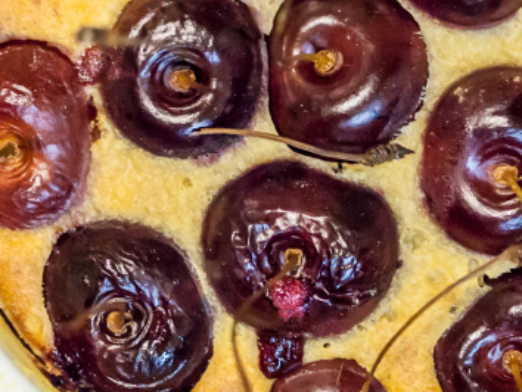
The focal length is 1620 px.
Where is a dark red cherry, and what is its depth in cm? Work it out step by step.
Position in the image: (301, 238)
Endpoints: (204, 229), (395, 268)
Size in the image = √((395 − 204)² + (268 − 229)²) = 195 px
Physical size ≈ 2.5 cm
Depth = focal length × physical size / size in the image = 1620 × 2.5 / 195 = 20.8 cm
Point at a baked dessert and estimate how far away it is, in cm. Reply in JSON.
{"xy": [350, 58], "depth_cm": 20.4}
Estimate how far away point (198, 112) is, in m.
0.210
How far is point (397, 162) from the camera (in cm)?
21.7
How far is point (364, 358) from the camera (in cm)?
22.0
